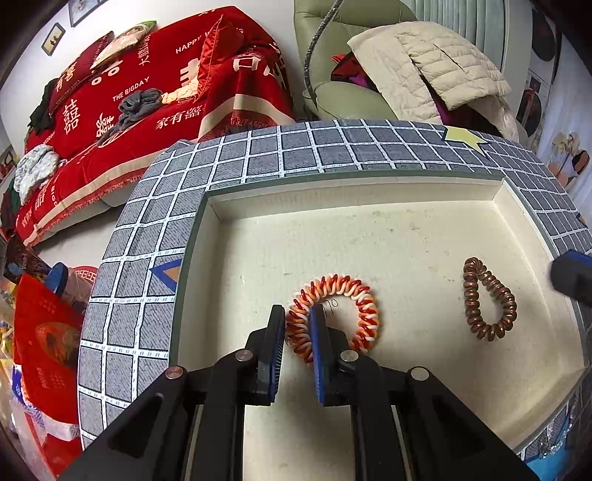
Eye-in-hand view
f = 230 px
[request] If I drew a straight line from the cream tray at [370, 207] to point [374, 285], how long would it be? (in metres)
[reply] 0.070 metres.
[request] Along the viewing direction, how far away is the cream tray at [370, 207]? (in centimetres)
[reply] 17.9 centimetres.
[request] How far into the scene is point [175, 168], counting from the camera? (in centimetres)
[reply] 25.1 centimetres.
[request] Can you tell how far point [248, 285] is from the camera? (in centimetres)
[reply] 14.9 centimetres.
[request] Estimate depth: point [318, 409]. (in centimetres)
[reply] 10.1 centimetres.
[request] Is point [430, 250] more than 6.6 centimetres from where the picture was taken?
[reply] Yes.
